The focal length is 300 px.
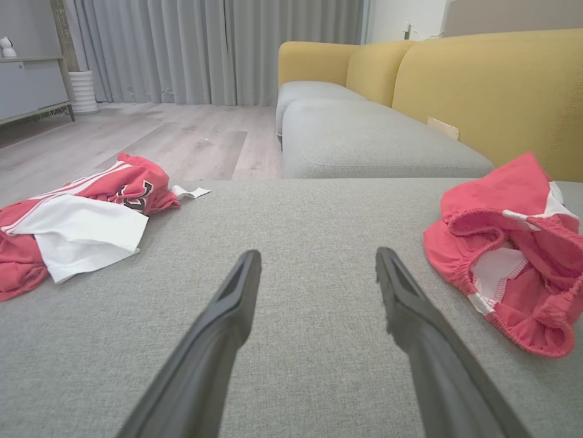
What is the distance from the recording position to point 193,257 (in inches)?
12.11

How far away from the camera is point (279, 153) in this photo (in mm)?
1997

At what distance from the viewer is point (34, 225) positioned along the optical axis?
293mm

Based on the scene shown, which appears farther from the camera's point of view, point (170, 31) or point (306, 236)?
point (170, 31)

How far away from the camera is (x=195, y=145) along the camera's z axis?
2092 mm

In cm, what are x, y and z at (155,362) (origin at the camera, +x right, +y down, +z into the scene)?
(-9.6, 10.2, 21.1)

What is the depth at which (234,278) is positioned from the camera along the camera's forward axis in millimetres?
93

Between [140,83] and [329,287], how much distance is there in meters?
4.165

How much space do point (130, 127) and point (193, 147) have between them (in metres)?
0.870

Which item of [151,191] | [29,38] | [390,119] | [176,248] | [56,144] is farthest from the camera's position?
[29,38]

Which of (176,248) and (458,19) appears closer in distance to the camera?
(176,248)

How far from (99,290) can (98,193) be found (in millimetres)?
127

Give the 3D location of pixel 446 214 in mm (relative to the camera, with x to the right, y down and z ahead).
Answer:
(166, -5, 304)

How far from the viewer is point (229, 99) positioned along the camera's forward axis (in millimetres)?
3732

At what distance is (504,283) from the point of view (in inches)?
9.69

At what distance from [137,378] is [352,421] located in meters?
0.147

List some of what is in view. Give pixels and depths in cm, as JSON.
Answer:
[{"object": "garment", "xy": [523, 267], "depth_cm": 23.5}]

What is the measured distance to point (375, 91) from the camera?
185.6 cm
